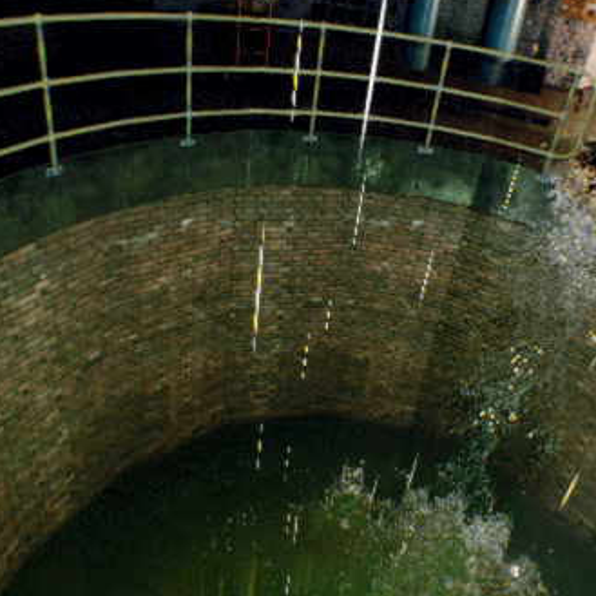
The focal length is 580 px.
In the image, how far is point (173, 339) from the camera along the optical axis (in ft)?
26.4

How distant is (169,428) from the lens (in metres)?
8.96

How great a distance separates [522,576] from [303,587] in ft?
17.0

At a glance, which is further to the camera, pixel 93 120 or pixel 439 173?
pixel 439 173

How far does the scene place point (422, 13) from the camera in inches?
336

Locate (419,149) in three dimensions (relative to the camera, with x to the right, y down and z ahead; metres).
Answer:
(1.51, -1.85, 6.88)

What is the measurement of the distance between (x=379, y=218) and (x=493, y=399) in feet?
11.0

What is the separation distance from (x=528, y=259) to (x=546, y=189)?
114cm

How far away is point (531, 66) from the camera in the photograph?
8466 mm

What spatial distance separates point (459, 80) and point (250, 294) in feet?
15.7

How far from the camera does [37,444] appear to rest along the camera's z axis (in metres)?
7.10

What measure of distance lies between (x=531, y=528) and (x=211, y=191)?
707 cm

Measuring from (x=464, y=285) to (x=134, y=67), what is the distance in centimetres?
534

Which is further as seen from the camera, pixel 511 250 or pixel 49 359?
pixel 511 250

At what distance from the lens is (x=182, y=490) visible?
391 inches

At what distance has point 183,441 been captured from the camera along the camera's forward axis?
9.31 metres

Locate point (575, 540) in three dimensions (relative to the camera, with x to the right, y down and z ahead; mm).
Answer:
(4091, 3527, 8395)

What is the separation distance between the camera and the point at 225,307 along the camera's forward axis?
8.29 meters

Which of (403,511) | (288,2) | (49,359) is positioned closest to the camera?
(49,359)

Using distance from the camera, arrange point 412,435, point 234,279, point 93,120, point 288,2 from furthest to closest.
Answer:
1. point 412,435
2. point 288,2
3. point 234,279
4. point 93,120

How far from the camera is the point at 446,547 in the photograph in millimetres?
10776

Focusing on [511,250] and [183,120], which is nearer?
[183,120]

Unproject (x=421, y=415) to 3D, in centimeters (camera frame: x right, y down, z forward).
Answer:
(209, 192, 965)
